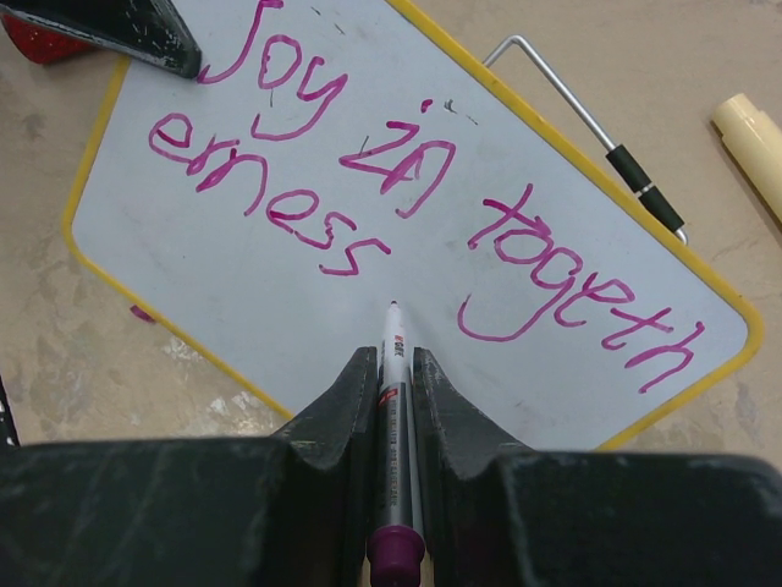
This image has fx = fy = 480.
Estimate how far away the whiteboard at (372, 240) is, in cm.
22.4
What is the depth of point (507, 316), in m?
0.22
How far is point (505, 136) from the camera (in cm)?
19.3
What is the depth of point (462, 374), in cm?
23.9
